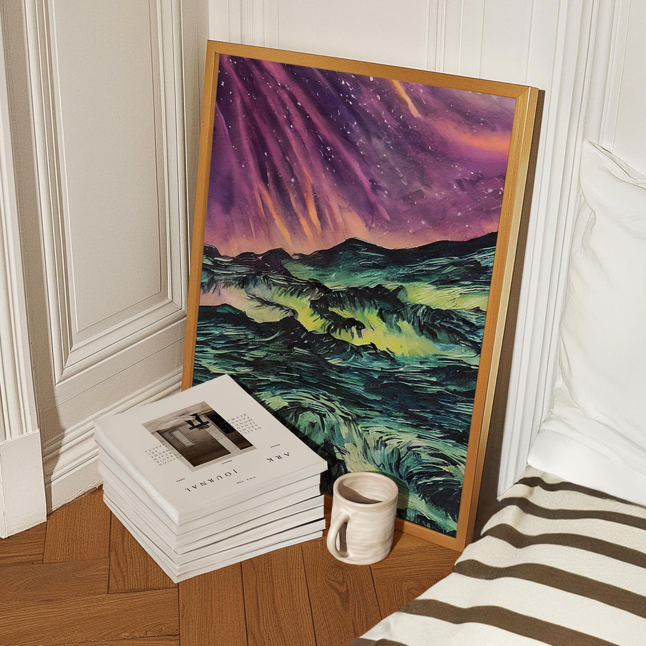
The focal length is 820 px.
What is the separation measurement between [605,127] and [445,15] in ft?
1.02

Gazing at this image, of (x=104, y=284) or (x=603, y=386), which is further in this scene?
(x=104, y=284)

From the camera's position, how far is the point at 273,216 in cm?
149

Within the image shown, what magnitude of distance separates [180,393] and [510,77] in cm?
81

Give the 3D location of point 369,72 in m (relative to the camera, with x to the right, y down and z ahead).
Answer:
(0.08, -0.41, 1.34)

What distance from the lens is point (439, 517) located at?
143 cm

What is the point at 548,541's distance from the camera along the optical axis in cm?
98

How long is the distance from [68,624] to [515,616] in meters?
0.72

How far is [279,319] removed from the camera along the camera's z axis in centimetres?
153

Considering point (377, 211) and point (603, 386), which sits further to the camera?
point (377, 211)

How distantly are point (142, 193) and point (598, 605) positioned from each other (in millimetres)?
1075

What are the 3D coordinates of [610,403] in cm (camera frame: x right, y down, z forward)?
(38, 11, 108)

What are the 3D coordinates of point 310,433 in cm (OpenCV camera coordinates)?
(-2, 21, 155)

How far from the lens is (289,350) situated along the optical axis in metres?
1.53

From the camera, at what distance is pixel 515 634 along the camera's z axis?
0.85 metres

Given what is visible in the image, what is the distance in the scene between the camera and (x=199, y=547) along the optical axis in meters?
1.34

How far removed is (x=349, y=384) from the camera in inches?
57.9

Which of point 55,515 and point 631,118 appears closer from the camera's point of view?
point 631,118

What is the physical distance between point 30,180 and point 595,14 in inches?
35.5

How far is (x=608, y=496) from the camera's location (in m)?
1.05

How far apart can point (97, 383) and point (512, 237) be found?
2.68 ft
